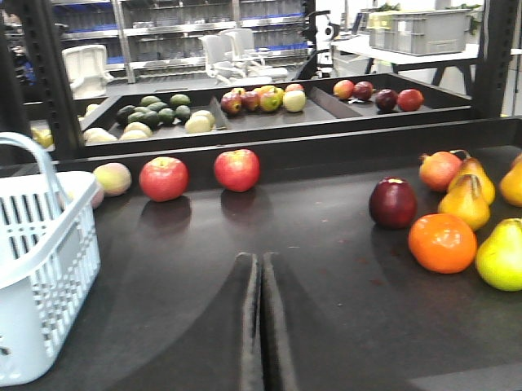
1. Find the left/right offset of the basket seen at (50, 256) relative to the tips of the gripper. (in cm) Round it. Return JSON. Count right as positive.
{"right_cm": -22}
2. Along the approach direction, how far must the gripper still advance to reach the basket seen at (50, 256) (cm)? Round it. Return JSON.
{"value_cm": 28}
